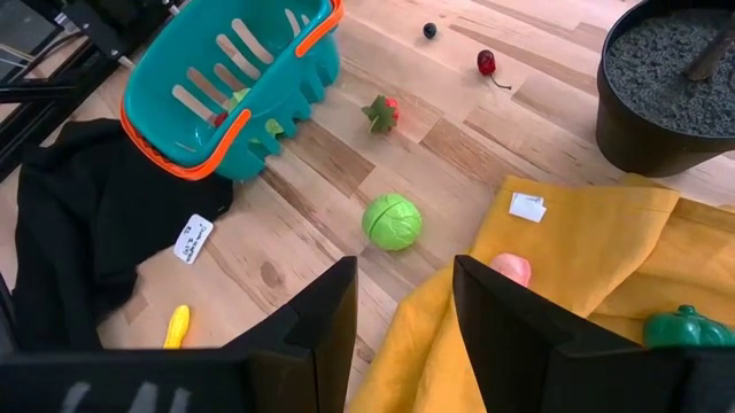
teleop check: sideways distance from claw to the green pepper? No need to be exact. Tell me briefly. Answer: Around 19 centimeters to the right.
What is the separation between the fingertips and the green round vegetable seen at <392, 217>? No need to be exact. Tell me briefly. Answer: Around 21 centimeters, I'd say.
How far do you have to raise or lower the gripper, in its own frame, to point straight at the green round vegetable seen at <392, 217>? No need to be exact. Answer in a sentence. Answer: It's 6 centimeters down in the gripper's frame.
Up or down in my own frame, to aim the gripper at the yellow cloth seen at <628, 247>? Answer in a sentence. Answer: Go down.
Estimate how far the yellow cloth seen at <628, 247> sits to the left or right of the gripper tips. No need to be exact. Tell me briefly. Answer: About 17 centimeters to the right, I think.
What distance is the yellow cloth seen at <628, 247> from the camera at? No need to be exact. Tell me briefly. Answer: Maybe 27 centimeters.
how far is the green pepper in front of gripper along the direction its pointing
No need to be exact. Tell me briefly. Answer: Roughly 10 centimeters ahead of the tips.
